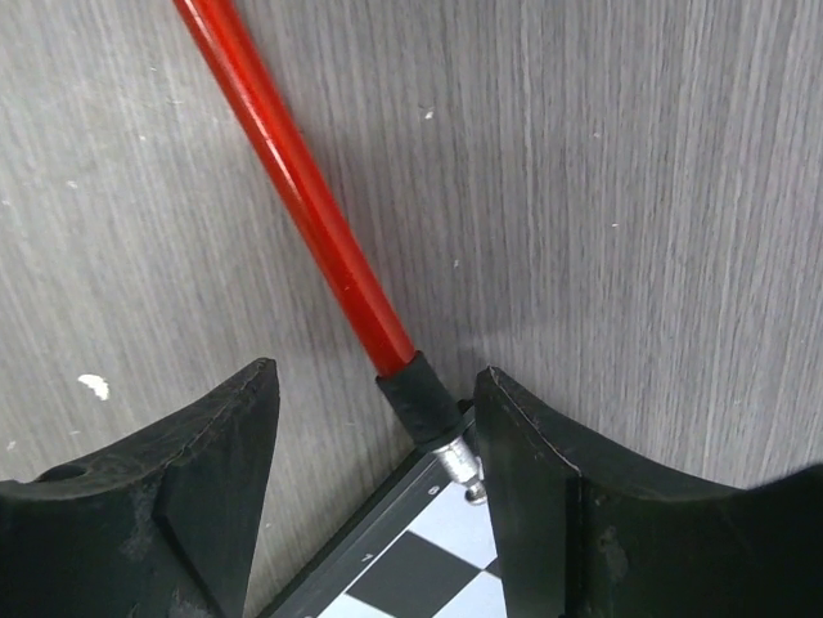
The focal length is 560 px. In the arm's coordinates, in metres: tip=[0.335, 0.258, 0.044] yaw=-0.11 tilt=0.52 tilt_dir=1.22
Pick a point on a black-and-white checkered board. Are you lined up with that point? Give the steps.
Black-and-white checkered board: pixel (430, 578)
Going straight down, the gripper lands at: (372, 361)
Error right in the picture ≈ 0.020 m
Error up in the picture ≈ -0.090 m
Picture right, in the arm's axes = (cos(yaw), sin(yaw)) = (cos(-0.11), sin(-0.11)) = (0.994, -0.110)
Picture up, in the arm's axes = (-sin(yaw), cos(yaw)) = (0.110, 0.994)
Move = error right · picture right + error up · picture up = 0.020 · (0.994, -0.110) + (-0.090) · (0.110, 0.994) = (0.010, -0.092) m
Goal = tip + move = (0.335, 0.258) + (0.010, -0.092) = (0.345, 0.166) m
Length of the move = √(0.010² + (-0.092)²) = 0.093 m
Lined up (within 0.02 m)? 0.093 ≥ 0.02, so no
